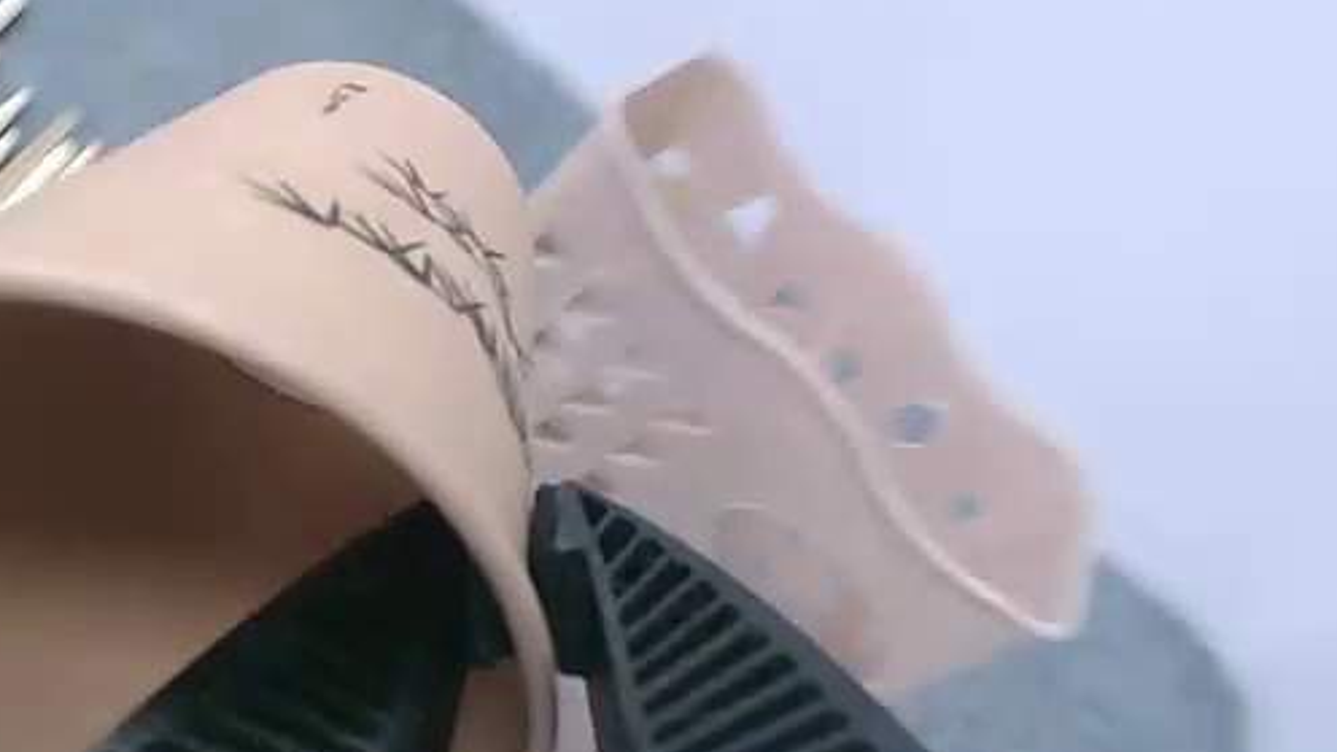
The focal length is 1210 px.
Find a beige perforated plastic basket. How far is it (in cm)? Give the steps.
Pixel: (750, 376)
Edge pixels: (554, 177), (980, 660)
Size in pixels = √((980 − 554)² + (660 − 177)²) = 644 px
True size ≈ 13.5 cm
Distance = focal length × true size / size in pixels = 1210 × 13.5 / 644 = 25.4 cm
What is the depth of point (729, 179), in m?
0.314
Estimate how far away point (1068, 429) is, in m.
0.618
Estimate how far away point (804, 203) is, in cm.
30.7
